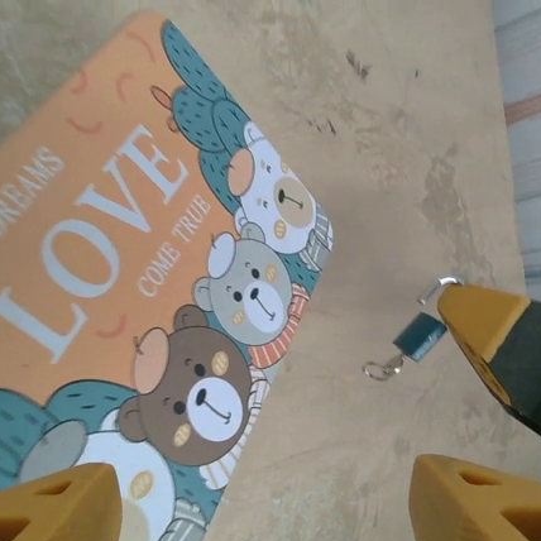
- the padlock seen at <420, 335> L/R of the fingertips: Right.
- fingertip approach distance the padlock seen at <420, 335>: 7 inches.
